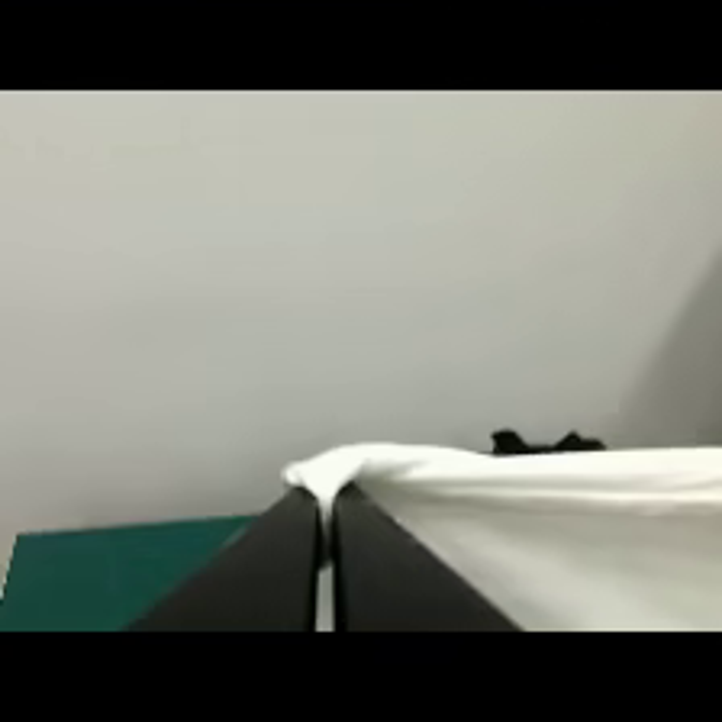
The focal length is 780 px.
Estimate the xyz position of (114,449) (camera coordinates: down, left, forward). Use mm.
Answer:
(108, 314, 1098)

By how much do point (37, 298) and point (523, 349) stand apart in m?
0.658

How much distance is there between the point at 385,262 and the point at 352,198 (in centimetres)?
10.0

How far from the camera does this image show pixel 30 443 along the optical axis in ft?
3.501

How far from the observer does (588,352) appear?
1.140m

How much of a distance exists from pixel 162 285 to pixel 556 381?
594mm

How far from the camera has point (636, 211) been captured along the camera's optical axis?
1.016 m

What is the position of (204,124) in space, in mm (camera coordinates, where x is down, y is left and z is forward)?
(-275, 145, 851)

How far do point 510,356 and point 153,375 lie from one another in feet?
1.650

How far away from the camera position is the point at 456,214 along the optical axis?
0.967 m

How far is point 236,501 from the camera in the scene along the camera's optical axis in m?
1.190

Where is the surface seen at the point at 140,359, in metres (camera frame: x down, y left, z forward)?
(-0.018, 0.256, 1.010)

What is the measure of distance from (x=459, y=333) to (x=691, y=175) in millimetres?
359

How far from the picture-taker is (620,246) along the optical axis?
1043 millimetres

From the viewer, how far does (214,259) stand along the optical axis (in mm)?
940

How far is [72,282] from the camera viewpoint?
931 mm

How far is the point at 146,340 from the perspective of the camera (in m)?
0.994

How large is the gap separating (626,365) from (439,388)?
0.294 metres
